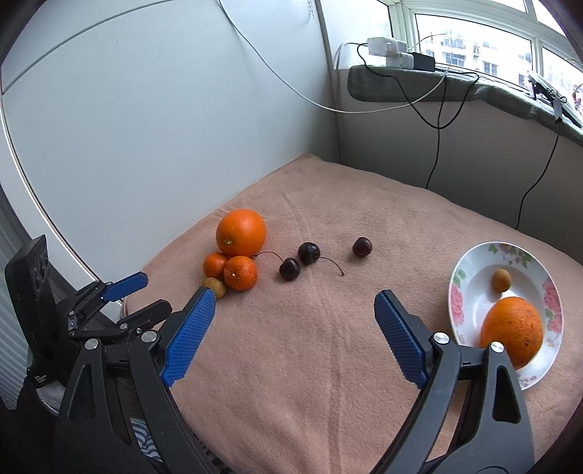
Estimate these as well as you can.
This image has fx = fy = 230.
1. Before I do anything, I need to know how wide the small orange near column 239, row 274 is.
About 4.0 cm, judging by the image.
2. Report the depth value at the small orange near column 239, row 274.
Its depth is about 24.3 cm.
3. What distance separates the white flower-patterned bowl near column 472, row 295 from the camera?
Approximately 17.9 cm.
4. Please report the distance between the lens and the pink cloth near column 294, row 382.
That's 16.9 cm.
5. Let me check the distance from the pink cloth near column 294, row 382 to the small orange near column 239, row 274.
Approximately 13.1 cm.
